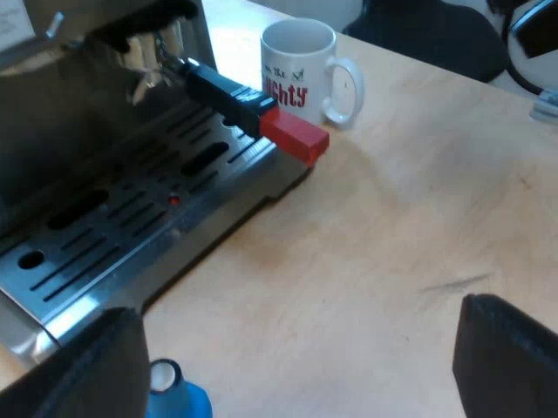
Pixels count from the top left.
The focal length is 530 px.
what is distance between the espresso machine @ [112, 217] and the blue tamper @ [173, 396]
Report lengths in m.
Straight line: 0.170 metres.
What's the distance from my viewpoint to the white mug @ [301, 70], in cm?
About 54.5 centimetres.
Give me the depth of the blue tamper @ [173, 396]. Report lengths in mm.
About 319 millimetres from the camera.
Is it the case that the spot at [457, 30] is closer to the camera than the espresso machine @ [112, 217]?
no
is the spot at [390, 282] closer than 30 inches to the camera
yes
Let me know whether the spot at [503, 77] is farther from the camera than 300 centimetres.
no
